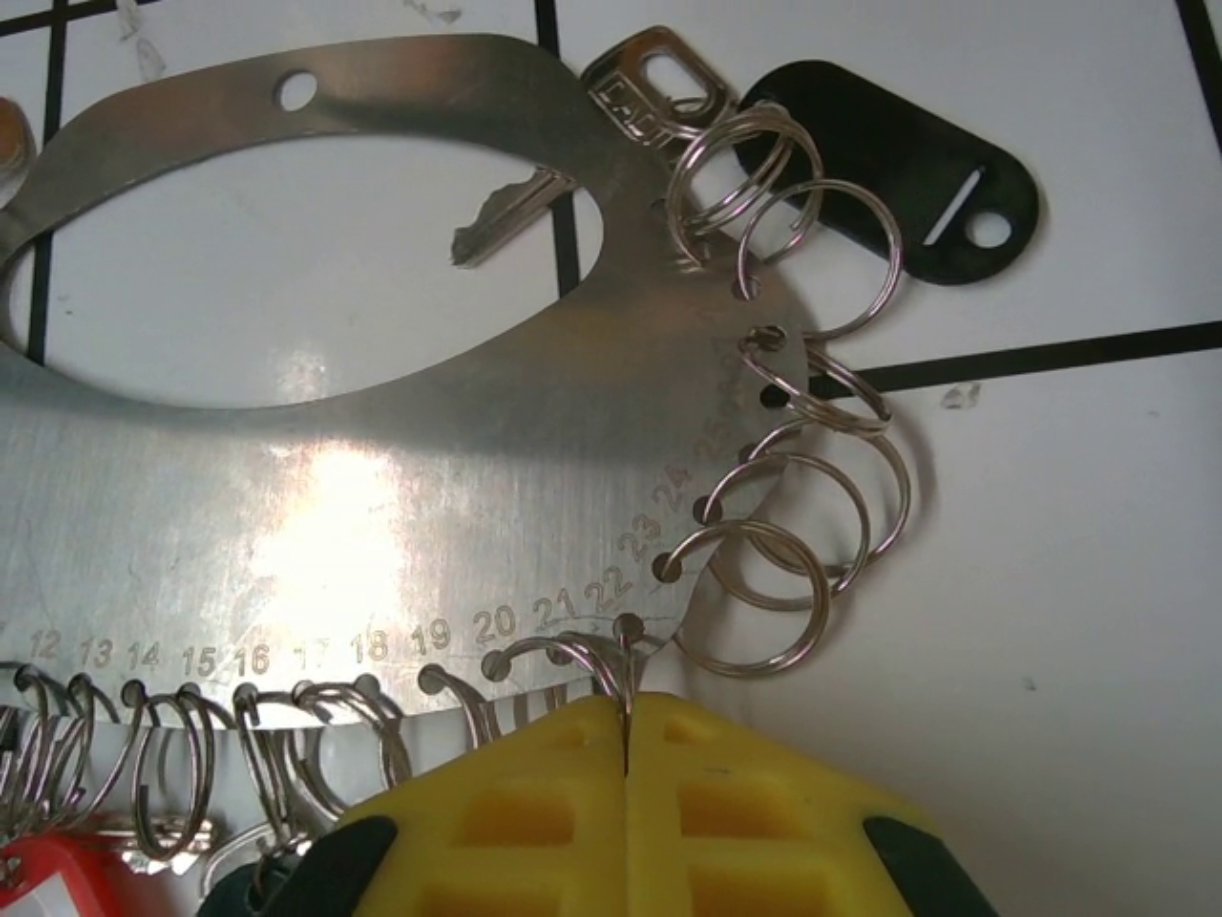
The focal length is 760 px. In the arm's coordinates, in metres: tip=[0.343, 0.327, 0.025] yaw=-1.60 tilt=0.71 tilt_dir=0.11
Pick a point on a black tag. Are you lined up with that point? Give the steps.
Black tag: pixel (884, 144)
Going straight down, the gripper lands at: (638, 732)
Error right in the picture ≈ 0.041 m
Error up in the picture ≈ 0.087 m
Picture right, in the arm's axes = (cos(yaw), sin(yaw)) = (cos(-1.60), sin(-1.60)) = (-0.029, -1.000)
Picture up, in the arm's axes = (-sin(yaw), cos(yaw)) = (1.000, -0.029)
Move = error right × picture right + error up × picture up = 0.041 × (-0.029, -1.000) + 0.087 × (1.000, -0.029) = (0.086, -0.044) m
Goal = tip + move = (0.343, 0.327) + (0.086, -0.044) = (0.429, 0.283) m
Distance to move = √(0.086² + (-0.044)²) = 0.097 m
Lined up (within 0.02 m)? 0.097 ≥ 0.02, so no
